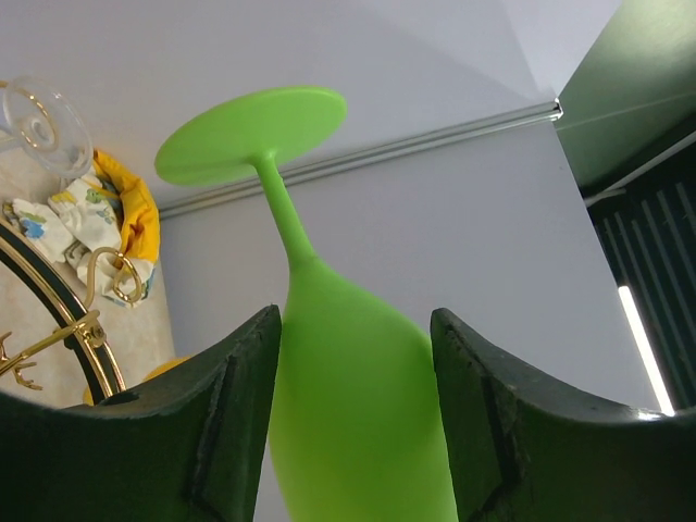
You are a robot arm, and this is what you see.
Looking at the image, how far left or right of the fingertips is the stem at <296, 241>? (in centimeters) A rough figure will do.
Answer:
2 left
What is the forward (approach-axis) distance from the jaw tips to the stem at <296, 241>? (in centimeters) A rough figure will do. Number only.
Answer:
3
